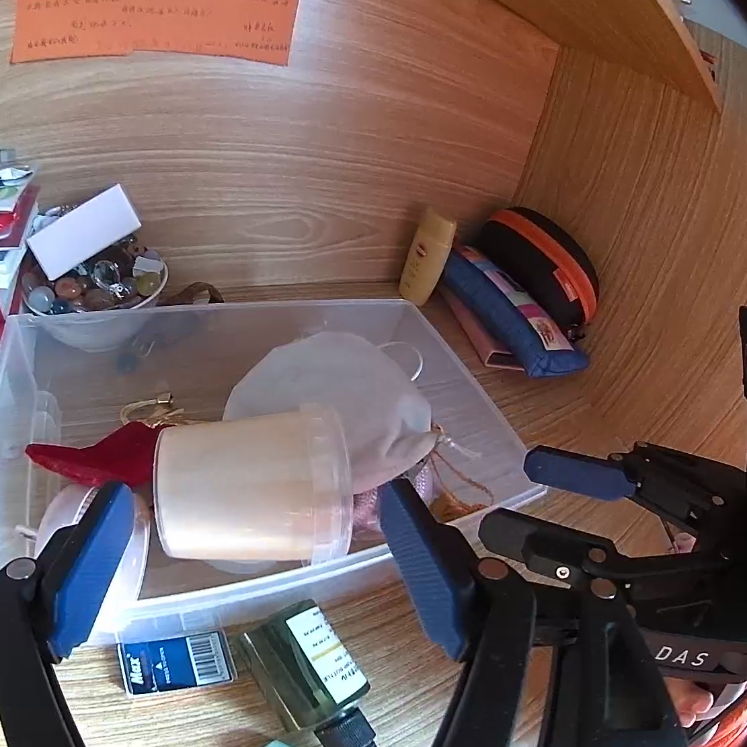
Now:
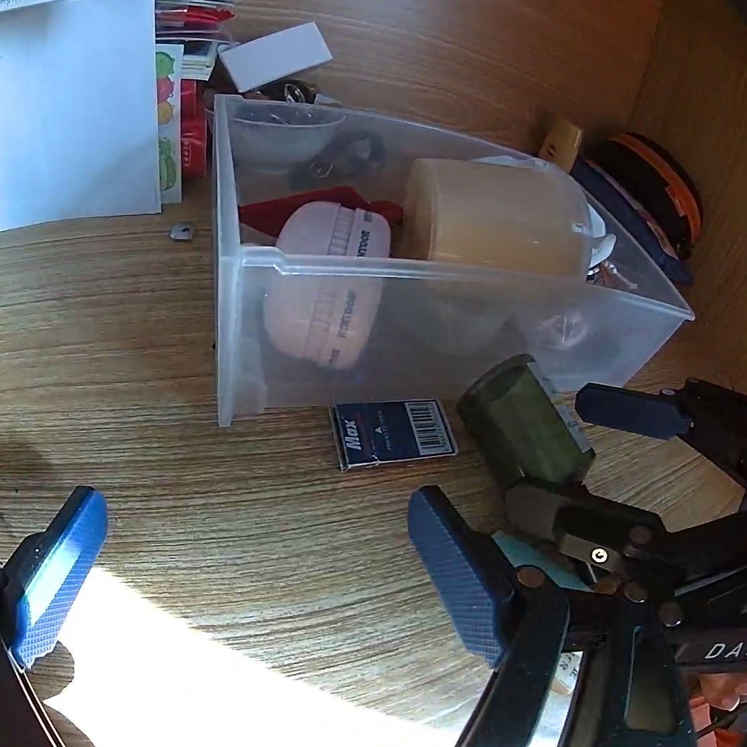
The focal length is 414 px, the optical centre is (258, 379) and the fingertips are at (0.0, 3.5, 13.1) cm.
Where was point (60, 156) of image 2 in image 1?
out of view
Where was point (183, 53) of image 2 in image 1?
out of view
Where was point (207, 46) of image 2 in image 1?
[1, 253]
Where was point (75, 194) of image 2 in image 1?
out of view
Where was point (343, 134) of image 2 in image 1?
[159, 313]
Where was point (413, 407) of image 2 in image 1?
[194, 641]
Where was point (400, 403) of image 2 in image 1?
[182, 638]
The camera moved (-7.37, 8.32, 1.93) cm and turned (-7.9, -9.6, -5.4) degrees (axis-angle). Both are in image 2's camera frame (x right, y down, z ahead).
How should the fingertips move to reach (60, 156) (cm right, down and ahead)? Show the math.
Match in image 1: out of view, so can't triangulate
Depth by eye ≈ 20.0 cm
Right of the camera ≈ -11.8 cm
Down from the camera ≈ -13.3 cm
Offset = (right, down, depth) − fingertips = (-11.8, -13.3, 20.0) − (0.0, 3.5, 13.1) = (-11.8, -16.8, 6.9) cm
Would closing now pinch that exact spot? no
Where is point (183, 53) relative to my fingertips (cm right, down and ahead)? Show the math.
Match in image 1: out of view, so can't triangulate
Depth by eye ≈ 18.3 cm
Right of the camera ≈ -4.4 cm
Down from the camera ≈ -19.0 cm
Offset = (right, down, depth) − fingertips = (-4.4, -19.0, 18.3) − (0.0, 3.5, 13.1) = (-4.4, -22.5, 5.2) cm
Would closing now pinch that exact spot? no
